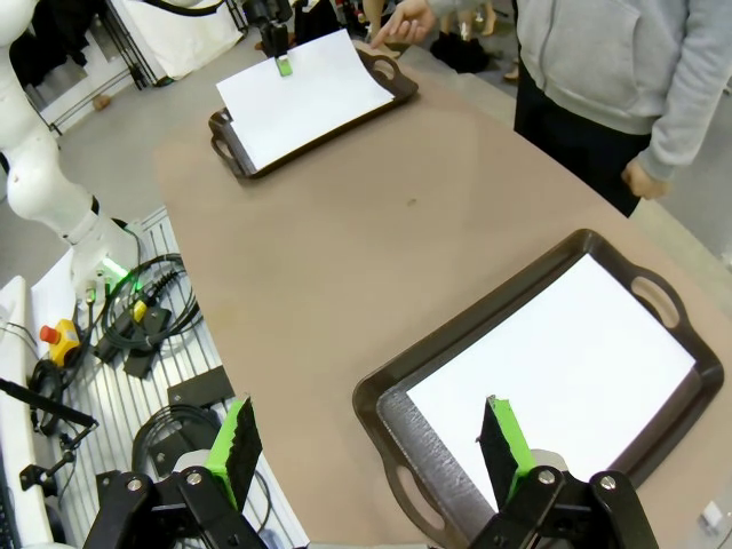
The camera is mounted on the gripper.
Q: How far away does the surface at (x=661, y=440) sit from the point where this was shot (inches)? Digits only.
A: 14.1
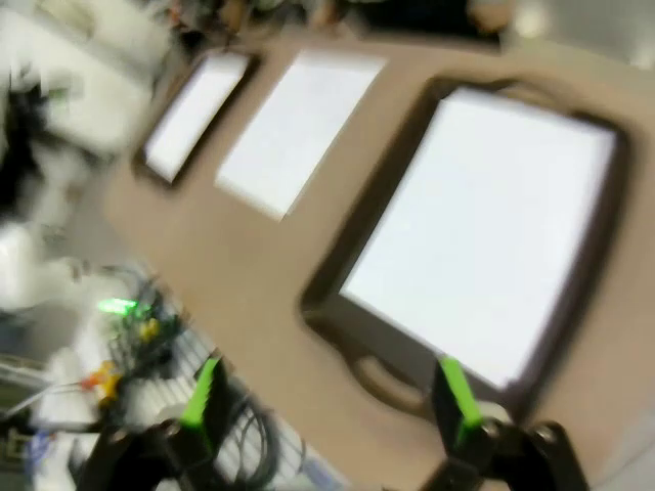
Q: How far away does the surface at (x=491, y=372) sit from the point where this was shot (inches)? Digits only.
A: 12.8
